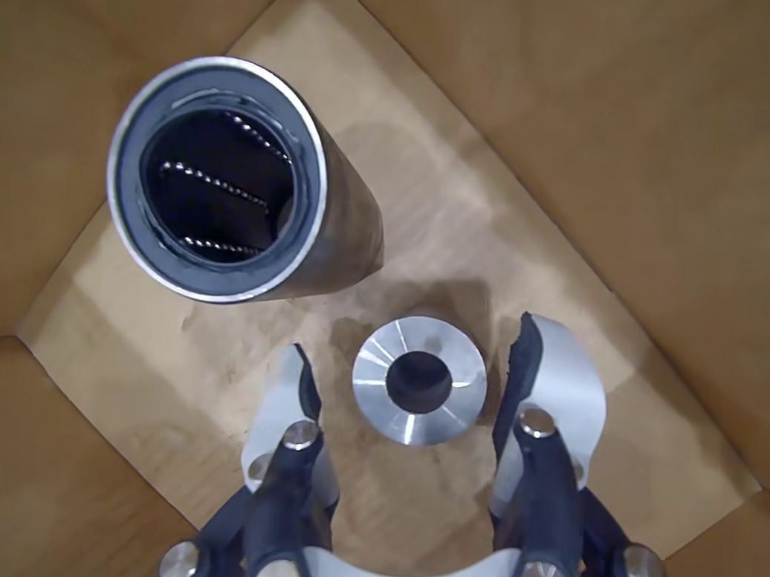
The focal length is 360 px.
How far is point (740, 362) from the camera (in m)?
0.09
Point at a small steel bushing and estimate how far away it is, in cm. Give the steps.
Position in the image: (418, 391)
Opposite edges: (352, 380), (486, 380)
Apparent size = 486 − 352 = 134 px
Physical size ≈ 3.7 cm
Depth = focal length × physical size / apparent size = 360 × 3.7 / 134 = 9.9 cm
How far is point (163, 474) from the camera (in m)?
0.16
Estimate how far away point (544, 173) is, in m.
0.11
